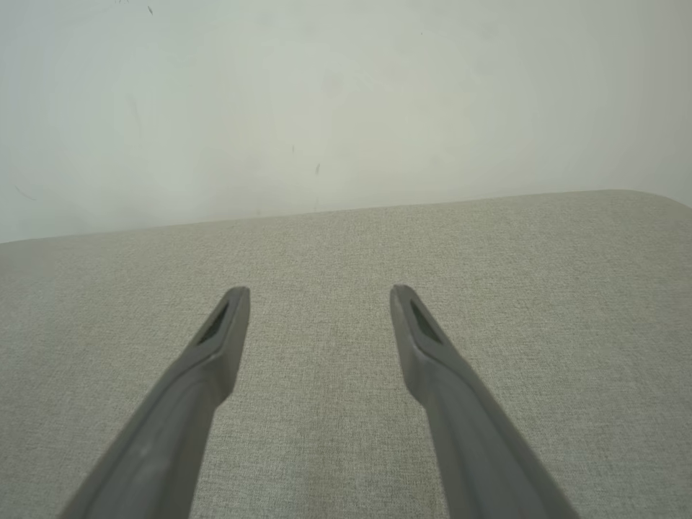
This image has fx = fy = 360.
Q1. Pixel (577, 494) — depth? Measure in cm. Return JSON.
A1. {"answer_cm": 17.5}

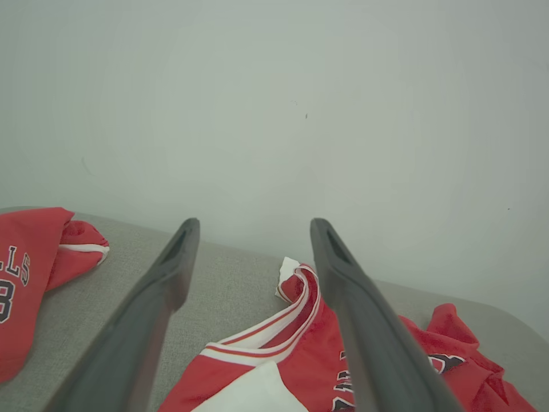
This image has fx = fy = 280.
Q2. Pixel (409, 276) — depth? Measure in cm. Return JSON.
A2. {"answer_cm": 72.7}

